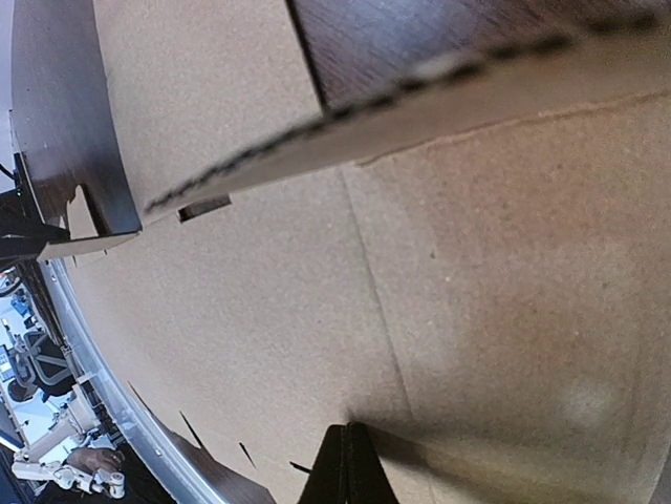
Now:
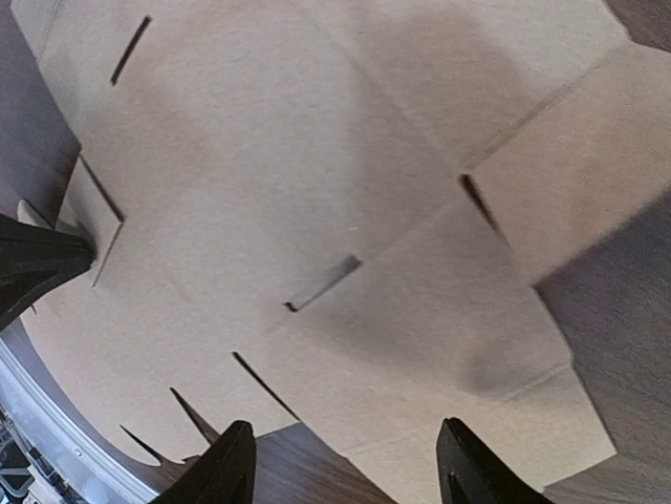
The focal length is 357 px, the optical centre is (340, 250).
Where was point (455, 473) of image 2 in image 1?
on the gripper
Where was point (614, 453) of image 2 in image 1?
out of view
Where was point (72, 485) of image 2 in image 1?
[119, 425]
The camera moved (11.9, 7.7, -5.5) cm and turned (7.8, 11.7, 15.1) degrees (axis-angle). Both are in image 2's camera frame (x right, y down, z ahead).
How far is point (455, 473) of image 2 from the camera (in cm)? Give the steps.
Same point in image 1: it moves with the camera, so can't triangulate
Depth by eye ≈ 7.6 cm
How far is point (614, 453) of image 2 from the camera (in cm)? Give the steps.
Same point in image 1: out of view, so can't triangulate
Depth by eye ≈ 8.9 cm
